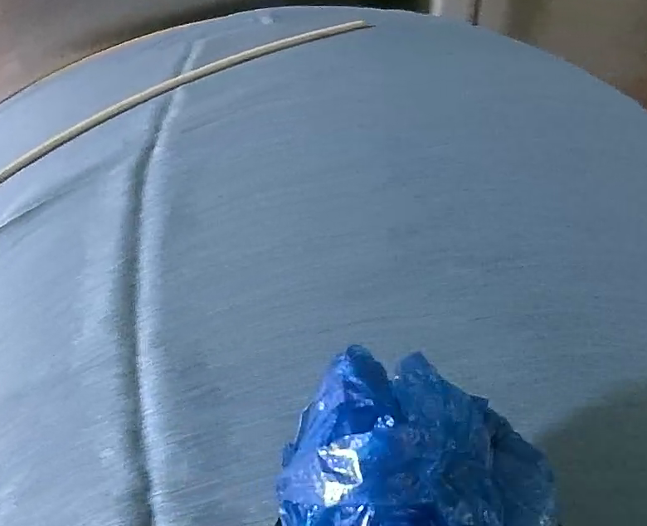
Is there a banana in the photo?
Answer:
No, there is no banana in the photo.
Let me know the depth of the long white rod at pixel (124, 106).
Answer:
Approximately 429 mm.
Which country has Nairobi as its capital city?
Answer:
Nairobi is the capital city of Kenya.
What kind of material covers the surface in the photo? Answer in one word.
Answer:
Fabric
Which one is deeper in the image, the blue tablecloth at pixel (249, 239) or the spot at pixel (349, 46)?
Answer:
The spot at pixel (349, 46).
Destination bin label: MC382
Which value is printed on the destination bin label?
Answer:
The destination bin label reads MC382.
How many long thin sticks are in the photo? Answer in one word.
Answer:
One
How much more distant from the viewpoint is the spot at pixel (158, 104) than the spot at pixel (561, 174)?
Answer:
Approximately 124 mm.
